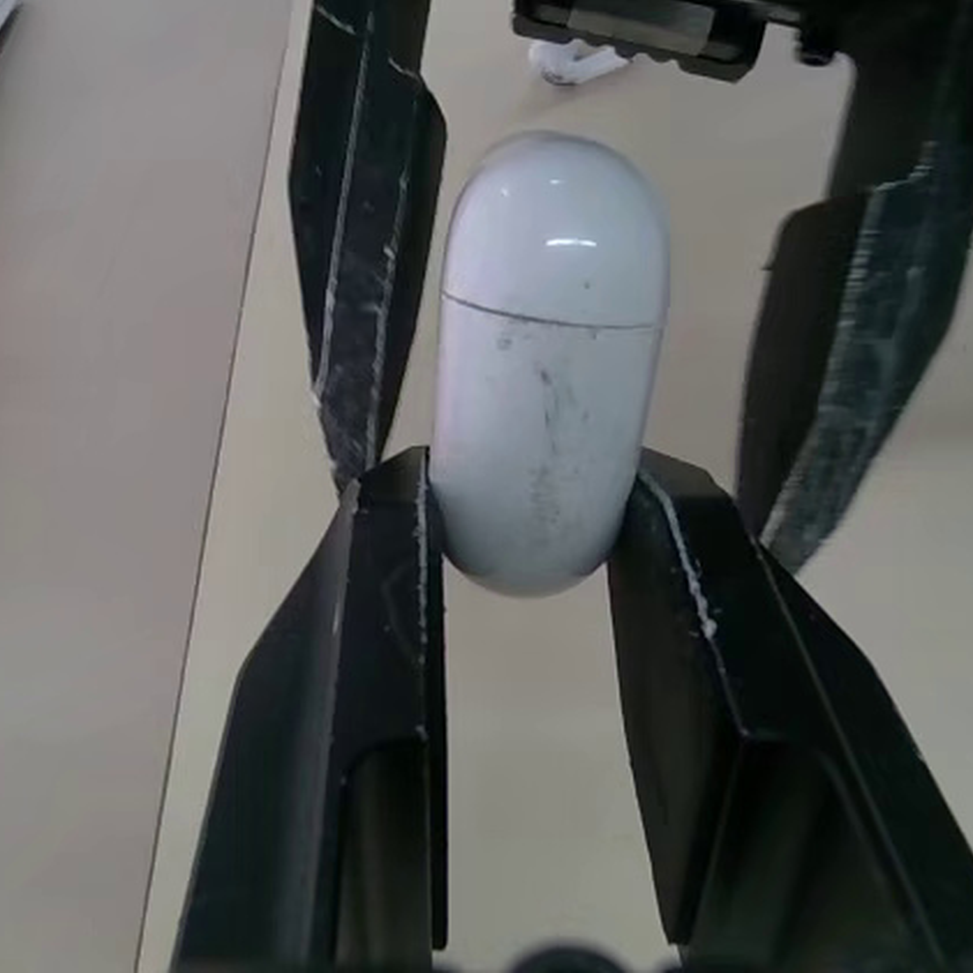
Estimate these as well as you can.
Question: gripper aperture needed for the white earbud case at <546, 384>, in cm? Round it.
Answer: 2 cm

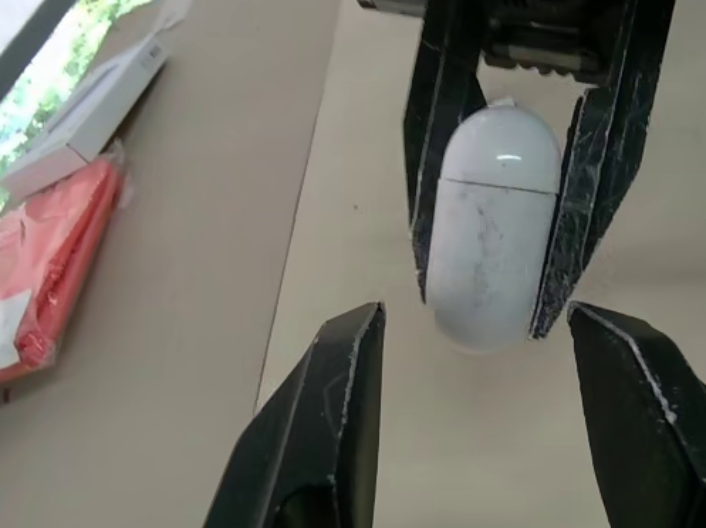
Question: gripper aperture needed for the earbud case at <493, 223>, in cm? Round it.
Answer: 2 cm

